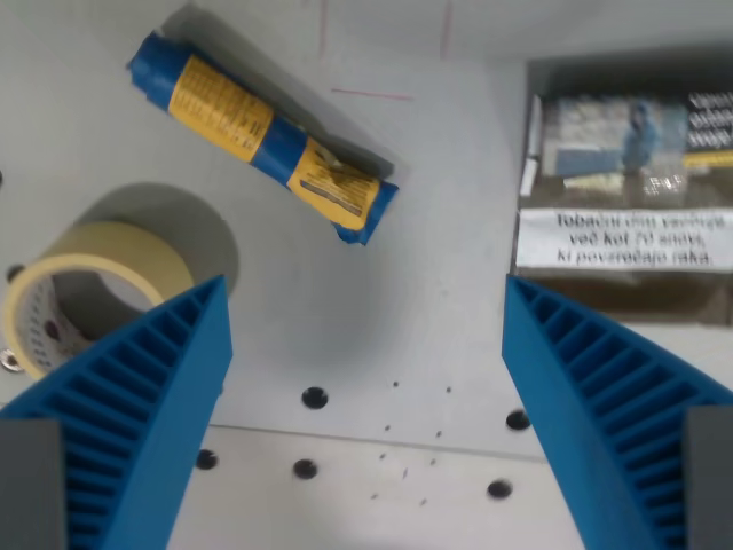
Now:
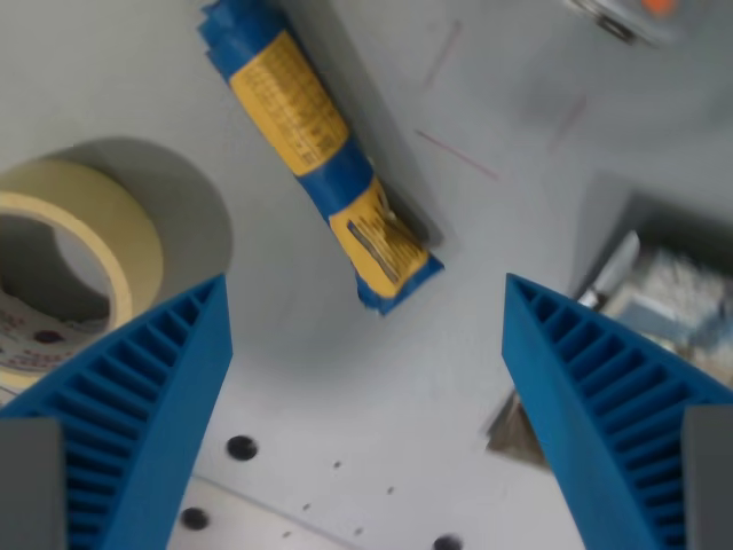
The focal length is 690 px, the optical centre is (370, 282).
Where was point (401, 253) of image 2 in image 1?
[354, 190]
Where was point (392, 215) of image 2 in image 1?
[337, 164]
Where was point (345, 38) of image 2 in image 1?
[244, 42]
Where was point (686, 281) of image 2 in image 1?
[593, 114]
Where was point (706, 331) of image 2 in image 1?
[632, 148]
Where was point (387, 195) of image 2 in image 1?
[329, 149]
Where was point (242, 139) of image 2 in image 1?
[204, 153]
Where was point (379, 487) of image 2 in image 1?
[438, 391]
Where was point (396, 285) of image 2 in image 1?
[362, 216]
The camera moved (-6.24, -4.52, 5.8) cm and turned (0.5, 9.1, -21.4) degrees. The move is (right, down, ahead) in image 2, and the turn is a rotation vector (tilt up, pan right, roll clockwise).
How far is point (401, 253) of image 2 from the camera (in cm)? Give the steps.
Same point in image 1: (354, 190)
Lens distortion: small
Without the rotation = (354, 190) rotated by (-0.5, -9.1, 21.4) degrees = (280, 175)
Shift in x = 280 − 401 = -121 px
Pixels from centre = 280 − 370 = -90 px
Depth = (focal length × move right − pixels from centre × move ahead) / shift = (690 × (-6.24) − (-90) × 5.8) / (-121) = (-4305.6 − (-522)) / (-121) = -3783.6 / (-121) = 31.3 cm
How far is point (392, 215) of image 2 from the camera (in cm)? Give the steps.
Same point in image 1: (337, 164)
Lens distortion: small
Without the rotation = (337, 164) rotated by (-0.5, -9.1, 21.4) degrees = (273, 144)
Shift in x = 273 − 392 = -119 px
Pixels from centre = 273 − 370 = -97 px
Depth = (focal length × move right − pixels from centre × move ahead) / shift = (690 × (-6.24) − (-97) × 5.8) / (-119) = (-4305.6 − (-562.6)) / (-119) = -3743 / (-119) = 31.5 cm
